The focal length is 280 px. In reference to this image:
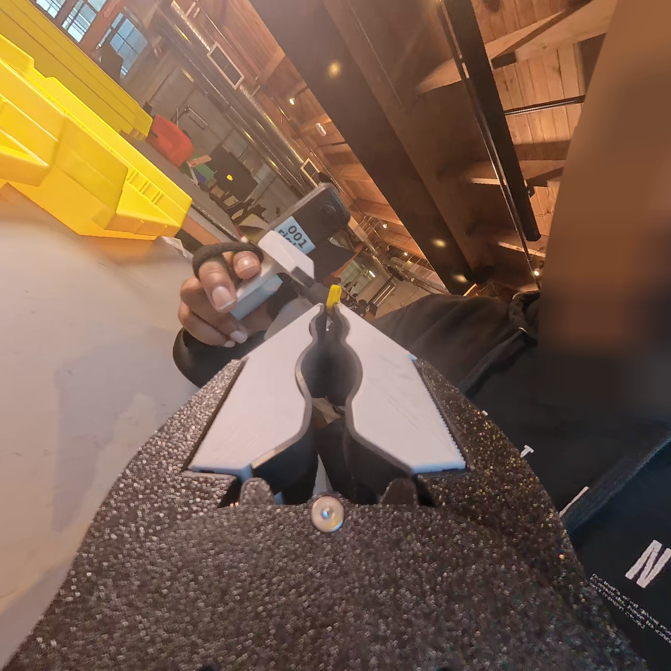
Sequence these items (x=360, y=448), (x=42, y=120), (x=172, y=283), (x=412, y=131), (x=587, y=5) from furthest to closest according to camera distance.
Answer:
1. (x=412, y=131)
2. (x=587, y=5)
3. (x=172, y=283)
4. (x=42, y=120)
5. (x=360, y=448)

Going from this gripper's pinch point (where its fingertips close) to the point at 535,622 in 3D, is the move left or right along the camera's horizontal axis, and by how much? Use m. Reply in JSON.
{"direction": "right", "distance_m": 0.029}

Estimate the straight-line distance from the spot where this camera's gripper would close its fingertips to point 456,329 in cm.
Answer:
26.5

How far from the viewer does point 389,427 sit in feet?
0.241

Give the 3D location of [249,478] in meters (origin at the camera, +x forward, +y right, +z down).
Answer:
(0.062, -0.019, 0.032)

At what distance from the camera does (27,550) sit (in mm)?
111

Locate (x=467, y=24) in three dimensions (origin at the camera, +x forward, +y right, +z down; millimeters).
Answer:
(2221, 1041, -2452)

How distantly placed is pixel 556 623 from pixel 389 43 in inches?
174.82

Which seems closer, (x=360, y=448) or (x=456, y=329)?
(x=360, y=448)

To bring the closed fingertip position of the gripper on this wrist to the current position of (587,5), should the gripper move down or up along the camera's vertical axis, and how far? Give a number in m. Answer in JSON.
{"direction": "up", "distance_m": 2.153}

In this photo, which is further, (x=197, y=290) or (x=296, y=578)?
(x=197, y=290)

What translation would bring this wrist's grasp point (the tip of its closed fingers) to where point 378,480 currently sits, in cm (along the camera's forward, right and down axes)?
(-8.1, 1.1, 5.1)

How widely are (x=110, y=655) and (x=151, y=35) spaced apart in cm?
692.4

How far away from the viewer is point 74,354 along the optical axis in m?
0.199

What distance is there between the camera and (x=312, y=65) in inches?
126.86

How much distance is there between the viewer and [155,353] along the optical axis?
264mm

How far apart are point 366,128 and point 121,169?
431.6 cm

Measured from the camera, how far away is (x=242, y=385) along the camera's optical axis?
8.5 centimetres

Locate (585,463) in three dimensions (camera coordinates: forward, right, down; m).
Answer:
(0.209, 0.186, 0.095)

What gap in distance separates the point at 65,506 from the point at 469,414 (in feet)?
0.588

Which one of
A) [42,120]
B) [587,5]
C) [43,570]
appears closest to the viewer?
[43,570]

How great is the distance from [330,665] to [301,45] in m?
4.455

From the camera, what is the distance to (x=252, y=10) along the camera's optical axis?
4260 mm

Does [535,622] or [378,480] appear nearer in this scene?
[535,622]

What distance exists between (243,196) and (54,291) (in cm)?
513.8

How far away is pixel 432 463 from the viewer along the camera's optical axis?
65 millimetres

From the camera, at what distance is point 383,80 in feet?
10.848
